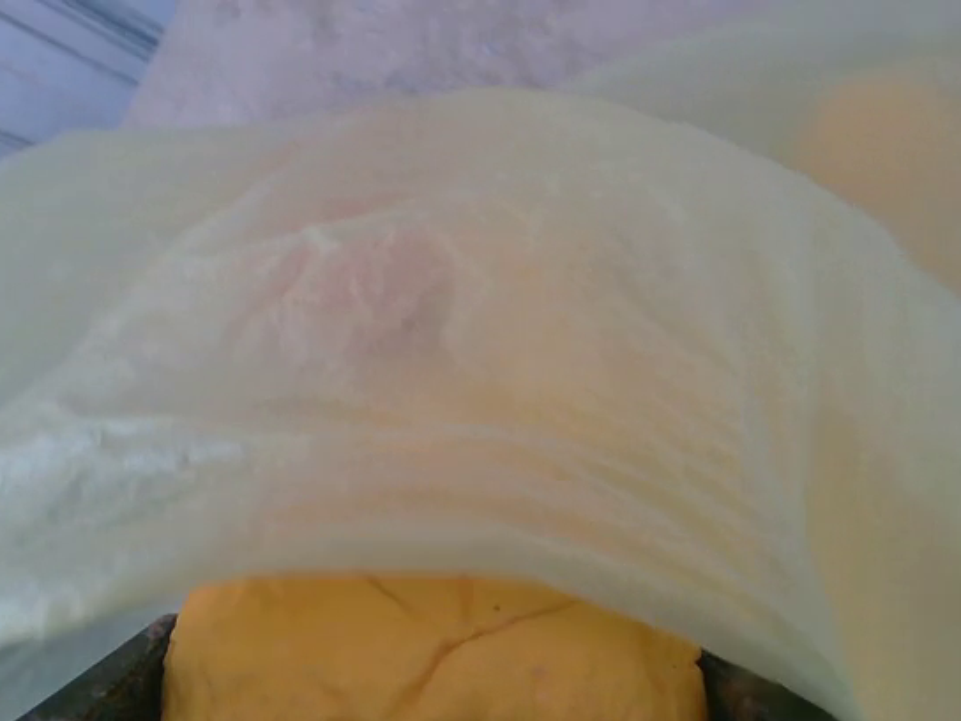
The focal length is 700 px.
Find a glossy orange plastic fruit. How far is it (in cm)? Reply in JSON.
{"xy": [430, 716], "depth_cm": 7.3}
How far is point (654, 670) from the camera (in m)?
0.081
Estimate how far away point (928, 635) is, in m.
0.172
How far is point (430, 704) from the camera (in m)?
0.074
